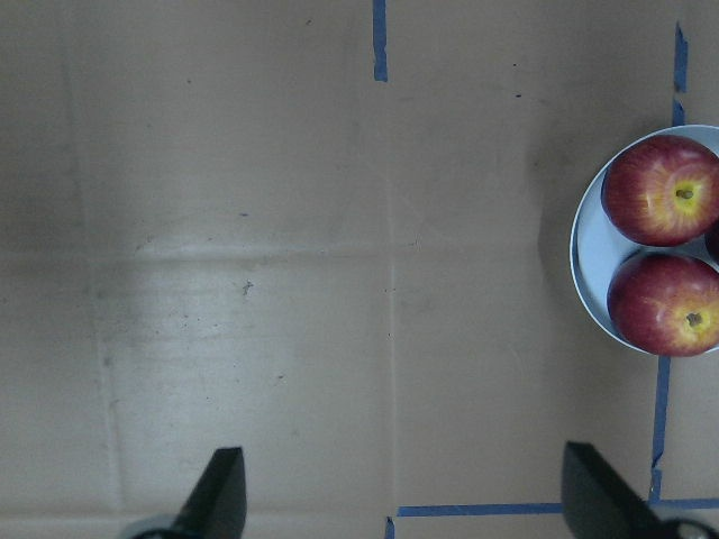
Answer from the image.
Sideways, where's the plate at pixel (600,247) compared to the fingertips? Use inches. Tell me briefly. -> Looks like 6.9 inches to the right.
On which side, left or right, of the fingers is the apple at pixel (660,188)? Tell me briefly. -> The answer is right.
Is the plate still farther away than 22 inches along the line the tool tip is pointing? -> no
In its own camera frame, must the tool tip rise or drop to point straight at the plate? Tell me briefly. -> Camera frame says up.
